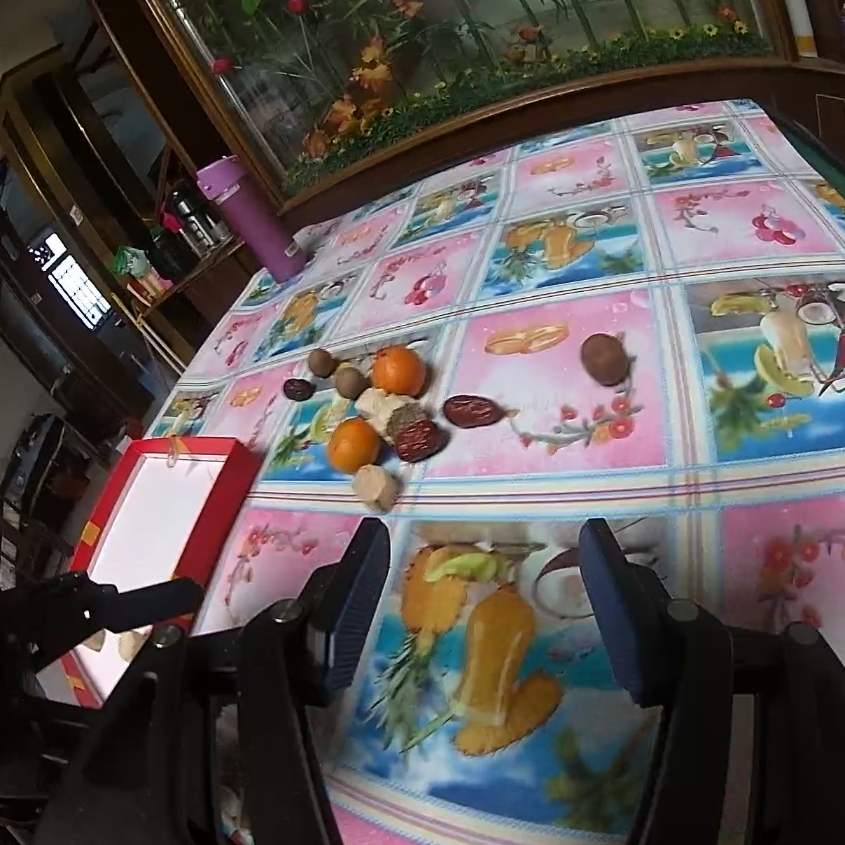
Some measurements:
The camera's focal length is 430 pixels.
Turn this picture upside down. Is the tall purple bottle at [226, 183] then on the right or left of the small round brown fruit at [603, 354]? Answer in JSON.
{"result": "right"}
A point one quarter of the way from the date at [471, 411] toward the tall purple bottle at [226, 183] lies on which side of the date, right or left? Answer in JSON.
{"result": "left"}
Sorting the date and the small round brown fruit at [603, 354] by pixel x in ascending order, which comes first, the small round brown fruit at [603, 354] or the date? Answer in JSON.
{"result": "the date"}
